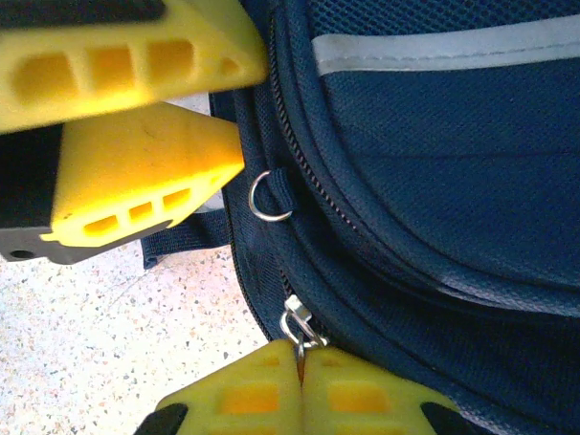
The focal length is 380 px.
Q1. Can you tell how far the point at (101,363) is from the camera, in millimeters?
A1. It's about 254 mm away.

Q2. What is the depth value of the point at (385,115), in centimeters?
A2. Approximately 7.5 cm.

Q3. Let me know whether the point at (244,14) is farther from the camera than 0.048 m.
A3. yes

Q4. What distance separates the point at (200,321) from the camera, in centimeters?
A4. I'd estimate 23.7 cm.

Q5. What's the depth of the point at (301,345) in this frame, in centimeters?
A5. About 8.6 cm.

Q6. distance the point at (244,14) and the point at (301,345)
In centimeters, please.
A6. Best guess: 7.6 cm.

